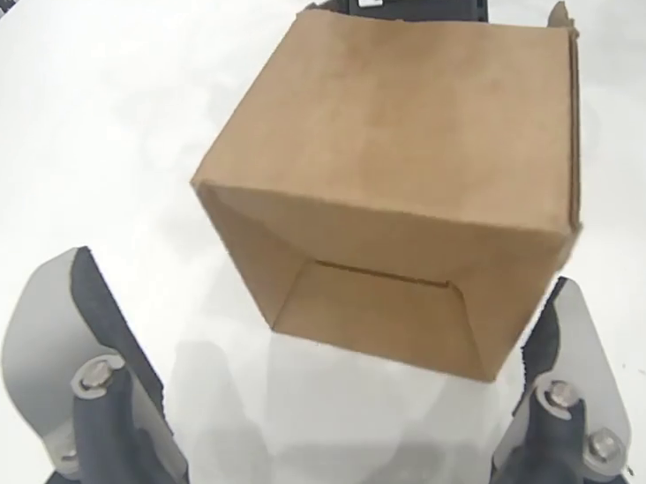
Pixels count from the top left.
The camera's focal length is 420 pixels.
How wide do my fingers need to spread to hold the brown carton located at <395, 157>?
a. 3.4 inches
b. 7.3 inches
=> a. 3.4 inches
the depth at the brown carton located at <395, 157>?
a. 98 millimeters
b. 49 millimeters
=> a. 98 millimeters
